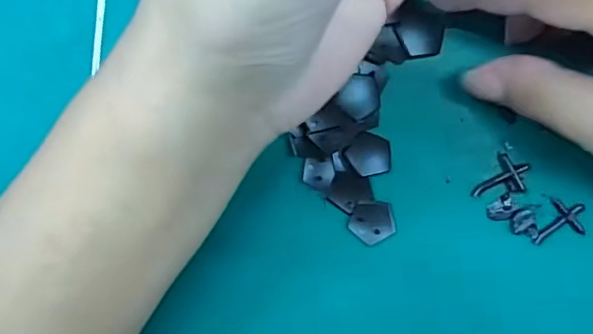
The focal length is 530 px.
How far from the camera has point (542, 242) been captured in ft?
0.726

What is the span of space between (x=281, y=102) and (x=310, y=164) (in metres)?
0.076

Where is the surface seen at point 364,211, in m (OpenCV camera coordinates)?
(0.029, 0.019, 0.226)

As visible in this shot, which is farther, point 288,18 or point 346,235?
point 346,235

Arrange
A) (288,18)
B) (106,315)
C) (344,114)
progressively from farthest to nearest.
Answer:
(344,114), (106,315), (288,18)

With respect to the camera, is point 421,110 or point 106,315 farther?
point 421,110

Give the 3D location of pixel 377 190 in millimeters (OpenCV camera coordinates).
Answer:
(34, 10, 226)

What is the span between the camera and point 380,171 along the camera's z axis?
0.738 ft

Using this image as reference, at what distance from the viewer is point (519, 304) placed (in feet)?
0.737

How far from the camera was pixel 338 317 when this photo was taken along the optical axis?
0.232 metres

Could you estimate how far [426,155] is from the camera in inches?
8.84

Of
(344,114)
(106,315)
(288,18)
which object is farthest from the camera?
(344,114)

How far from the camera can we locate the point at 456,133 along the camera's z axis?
0.731 ft

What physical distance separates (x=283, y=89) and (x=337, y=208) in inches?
3.63

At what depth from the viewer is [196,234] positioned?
0.597ft

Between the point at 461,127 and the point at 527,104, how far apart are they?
0.037 metres

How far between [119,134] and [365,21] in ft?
0.269

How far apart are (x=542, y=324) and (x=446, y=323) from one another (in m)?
0.040

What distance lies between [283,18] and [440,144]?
0.128 metres

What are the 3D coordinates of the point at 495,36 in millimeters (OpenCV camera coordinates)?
(81, -53, 216)

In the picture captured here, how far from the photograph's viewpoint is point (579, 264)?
0.223 m

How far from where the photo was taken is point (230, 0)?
0.111m
